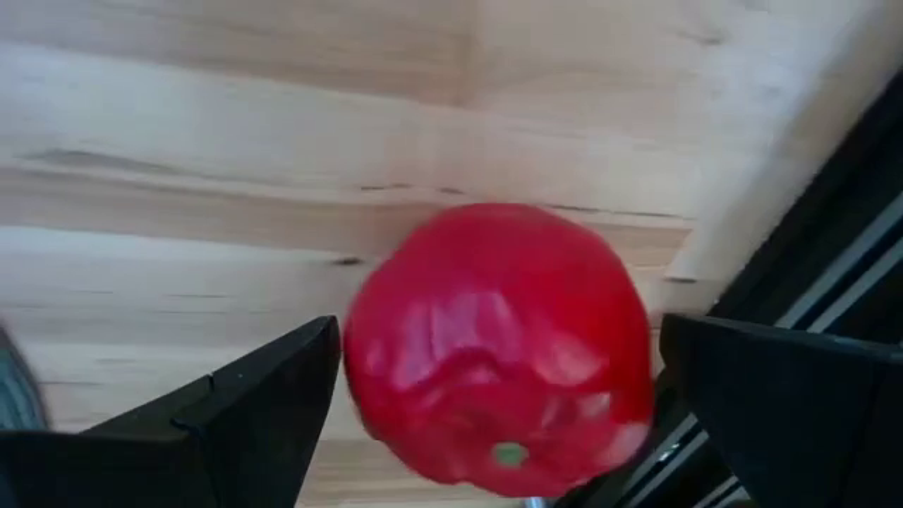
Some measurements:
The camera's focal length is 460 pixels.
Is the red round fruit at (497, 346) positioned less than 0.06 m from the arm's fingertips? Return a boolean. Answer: true
